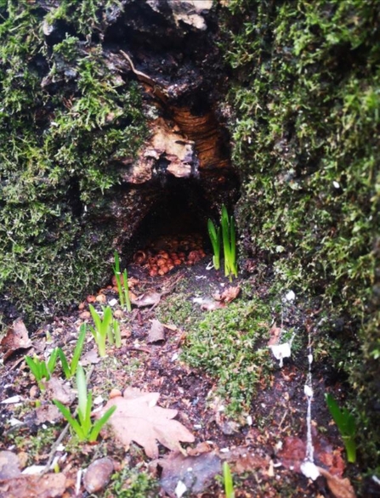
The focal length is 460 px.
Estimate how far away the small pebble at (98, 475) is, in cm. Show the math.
Edges: (109, 457), (87, 492)
True size ≈ 3.3 cm
Size in pixels = √((109 - 87)² + (492 - 457)²) = 41 px
Depth = focal length × true size / size in pixels = 460 × 3.3 / 41 = 37.0 cm
